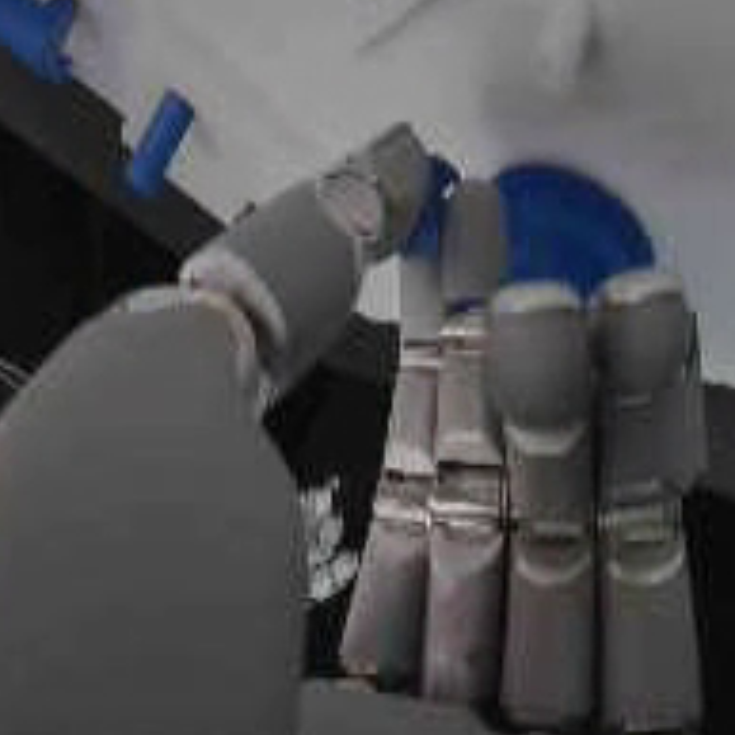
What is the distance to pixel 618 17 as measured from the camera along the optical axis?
0.091 metres

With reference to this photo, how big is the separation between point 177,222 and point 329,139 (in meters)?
0.329

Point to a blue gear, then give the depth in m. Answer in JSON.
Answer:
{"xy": [561, 218], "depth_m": 0.139}

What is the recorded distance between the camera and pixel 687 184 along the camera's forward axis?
0.382 feet

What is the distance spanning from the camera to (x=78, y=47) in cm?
23.3

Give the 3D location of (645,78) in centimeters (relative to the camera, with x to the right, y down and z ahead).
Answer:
(6.3, -5.2, 10.0)

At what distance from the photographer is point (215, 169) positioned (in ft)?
0.844

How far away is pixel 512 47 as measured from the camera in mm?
116

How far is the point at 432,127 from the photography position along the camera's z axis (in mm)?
160

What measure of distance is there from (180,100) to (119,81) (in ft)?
0.261

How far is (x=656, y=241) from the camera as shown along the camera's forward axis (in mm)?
142

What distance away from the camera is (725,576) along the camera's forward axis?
0.269m

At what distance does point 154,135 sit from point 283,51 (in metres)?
0.071

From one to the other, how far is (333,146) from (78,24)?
0.483 feet

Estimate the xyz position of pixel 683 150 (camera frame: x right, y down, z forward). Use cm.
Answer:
(7.8, -4.2, 10.9)
